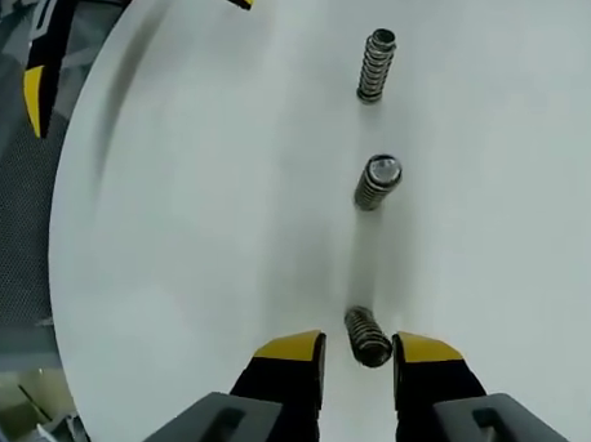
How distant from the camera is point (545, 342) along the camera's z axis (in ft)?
0.415

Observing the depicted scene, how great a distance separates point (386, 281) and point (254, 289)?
78mm

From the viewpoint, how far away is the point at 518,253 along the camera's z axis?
0.457 ft

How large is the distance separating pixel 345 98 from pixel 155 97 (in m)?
0.154

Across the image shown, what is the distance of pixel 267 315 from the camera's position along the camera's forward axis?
0.157m

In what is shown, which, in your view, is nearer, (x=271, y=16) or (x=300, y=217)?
(x=300, y=217)

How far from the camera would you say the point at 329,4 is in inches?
7.11

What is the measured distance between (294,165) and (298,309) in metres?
0.086

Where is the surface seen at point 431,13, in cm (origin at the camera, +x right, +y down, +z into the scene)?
(10.9, -18.8, 16.9)

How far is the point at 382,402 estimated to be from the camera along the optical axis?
0.141 m

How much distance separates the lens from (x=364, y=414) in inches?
5.58

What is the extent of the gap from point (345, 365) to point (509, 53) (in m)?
0.291

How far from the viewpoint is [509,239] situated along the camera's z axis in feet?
0.464

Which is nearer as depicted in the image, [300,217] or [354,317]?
[354,317]

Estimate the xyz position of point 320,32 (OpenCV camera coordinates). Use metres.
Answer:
(0.012, -0.146, 0.177)

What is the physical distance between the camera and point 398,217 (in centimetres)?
15.4

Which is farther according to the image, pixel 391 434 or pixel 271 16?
pixel 271 16

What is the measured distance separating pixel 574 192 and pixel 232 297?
0.902 feet

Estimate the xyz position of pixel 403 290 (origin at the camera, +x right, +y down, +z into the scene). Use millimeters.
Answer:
(62, 42, 148)

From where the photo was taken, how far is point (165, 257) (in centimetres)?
17.0

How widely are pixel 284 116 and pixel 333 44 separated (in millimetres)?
72
